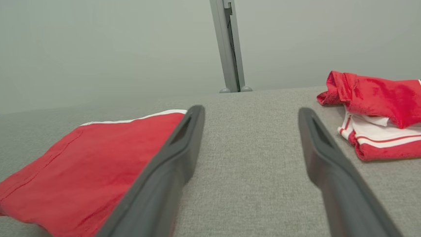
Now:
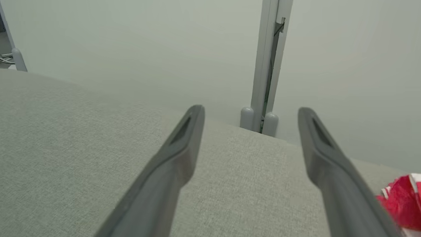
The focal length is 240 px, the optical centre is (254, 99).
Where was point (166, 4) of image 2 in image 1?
[126, 19]
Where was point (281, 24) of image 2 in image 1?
[228, 8]
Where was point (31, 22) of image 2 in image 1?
[0, 76]
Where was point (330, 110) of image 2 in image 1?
[291, 68]
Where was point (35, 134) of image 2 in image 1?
[56, 134]
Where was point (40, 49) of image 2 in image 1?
[15, 100]
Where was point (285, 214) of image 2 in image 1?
[267, 119]
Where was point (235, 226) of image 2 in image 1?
[234, 133]
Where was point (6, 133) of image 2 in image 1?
[31, 140]
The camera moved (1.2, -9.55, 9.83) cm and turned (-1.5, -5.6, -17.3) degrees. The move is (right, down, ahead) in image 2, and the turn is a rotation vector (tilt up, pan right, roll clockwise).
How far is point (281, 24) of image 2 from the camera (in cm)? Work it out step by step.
In image 1: (228, 8)
Lens distortion: small
Corrected for the turn = (228, 8) rotated by (1.5, 5.6, 17.3) degrees = (280, 1)
Shift in y = 1 - 24 = -23 px
Pixels from centre = 1 - 99 = -98 px
Depth = (focal length × move down - pixels from centre × move ahead) / shift = (240 × (-9.55) - (-98) × 9.83) / (-23) = (-2292 - (-963.34)) / (-23) = -1328.66 / (-23) = 57.8 cm
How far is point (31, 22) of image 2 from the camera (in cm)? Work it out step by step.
In image 1: (0, 76)
Lens distortion: too large to triangulate
Depth by eye ≈ 83.9 cm
